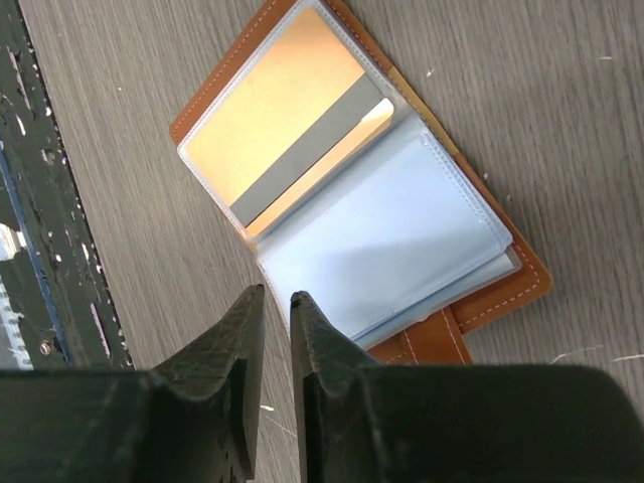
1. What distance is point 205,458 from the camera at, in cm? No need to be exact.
about 6 centimeters
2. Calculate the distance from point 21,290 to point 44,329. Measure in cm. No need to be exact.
about 3 centimeters
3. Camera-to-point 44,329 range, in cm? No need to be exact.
about 30 centimeters
